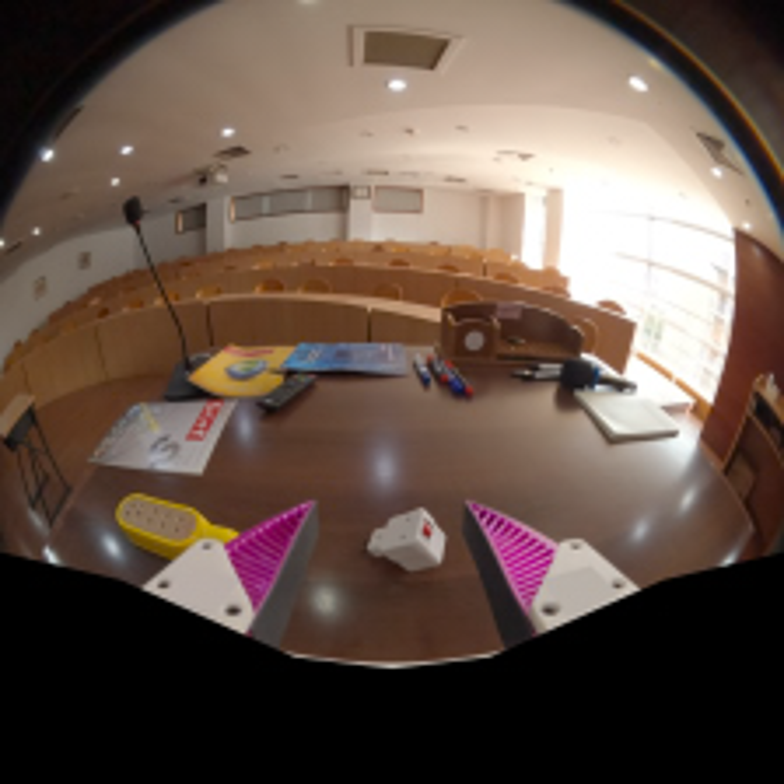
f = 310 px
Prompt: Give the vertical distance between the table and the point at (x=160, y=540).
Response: Around 4cm

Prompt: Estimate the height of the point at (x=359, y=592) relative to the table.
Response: Around 0cm

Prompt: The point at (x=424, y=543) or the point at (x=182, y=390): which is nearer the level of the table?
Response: The point at (x=182, y=390)

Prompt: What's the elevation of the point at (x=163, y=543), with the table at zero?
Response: Around 3cm

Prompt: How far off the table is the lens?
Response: Around 28cm

